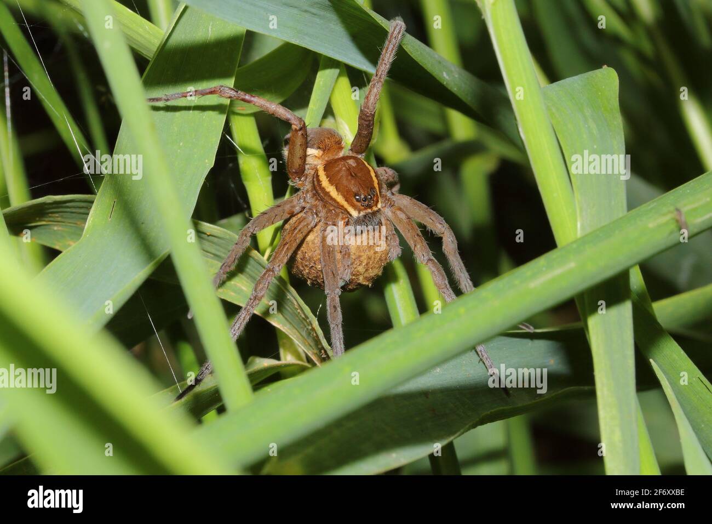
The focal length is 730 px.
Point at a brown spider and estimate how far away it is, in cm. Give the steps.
Pixel: (339, 212)
Opposite edges: (288, 109), (342, 352)
Apparent span = sqrt((342 - 288)^2 + (352 - 109)^2) = 249 px
True span ≈ 2.5 cm
Distance = focal length * true span / apparent span = 730 * 2.5 / 249 = 7.3 cm
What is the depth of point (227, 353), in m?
0.039
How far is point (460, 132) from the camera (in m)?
0.085
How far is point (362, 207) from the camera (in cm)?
7.4
